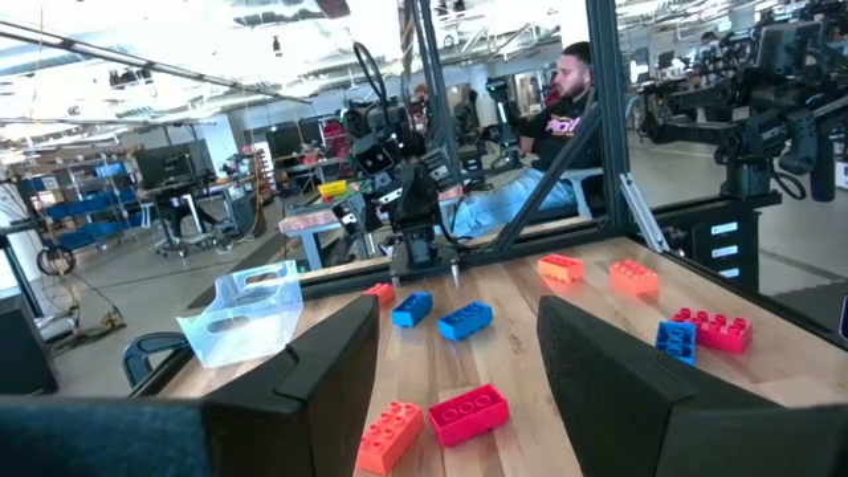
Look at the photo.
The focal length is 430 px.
Q: With a dark bar growing down from the image's top, would the blue block at (469, 318) stay uncovered longer than the red block at (472, 412)?
A: no
Q: In a coordinate system for this image where y increases upward, would the blue block at (469, 318) get a lower y value than the red block at (472, 412)?
A: no
Q: If the gripper closed right now aiming at the blue block at (469, 318), on which side of the gripper, from the camera's view, would the blue block at (469, 318) be left behind, left or right?
A: right
Q: In 'the blue block at (469, 318) is ___ the camera than the red block at (472, 412)', which phrase, farther from or closer to, would make the sentence right?
A: farther from
